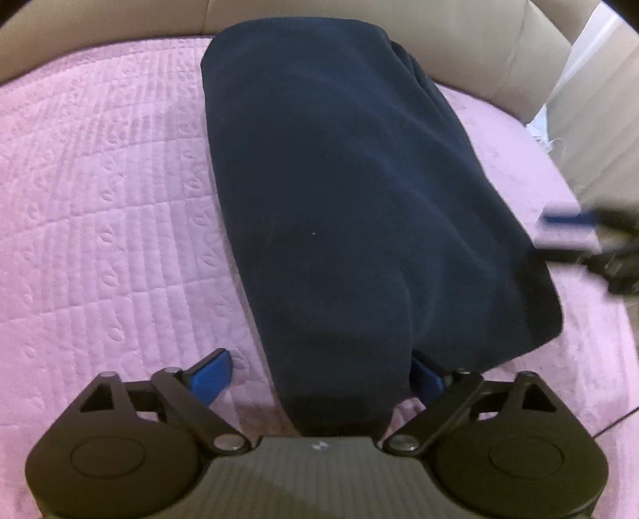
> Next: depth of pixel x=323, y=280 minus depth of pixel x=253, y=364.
-1.5 inches
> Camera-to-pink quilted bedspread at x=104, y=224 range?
5.9 inches
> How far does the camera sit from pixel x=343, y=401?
4.1 inches
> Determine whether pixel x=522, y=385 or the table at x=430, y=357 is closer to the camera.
The camera can't see the table from here.
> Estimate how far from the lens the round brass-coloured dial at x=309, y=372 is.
This image doesn't seem to have a round brass-coloured dial in it.
